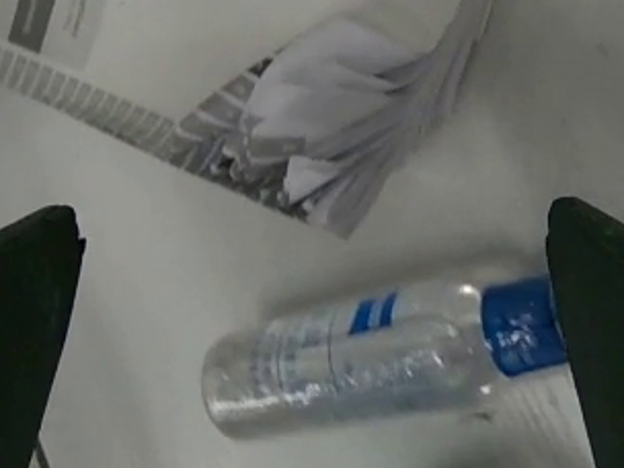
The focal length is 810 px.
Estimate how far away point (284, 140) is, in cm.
20.1
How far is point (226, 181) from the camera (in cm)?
21.8
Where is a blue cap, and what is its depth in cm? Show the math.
Position in the image: (522, 329)
Edges: (511, 285), (531, 371)
Apparent span = √((531 − 511)² + (371 − 285)²) = 88 px
Physical span ≈ 2.1 cm
Distance from the camera = focal length × physical span ÷ apparent span = 810 × 2.1 ÷ 88 = 19.3 cm
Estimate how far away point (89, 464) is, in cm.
30.7
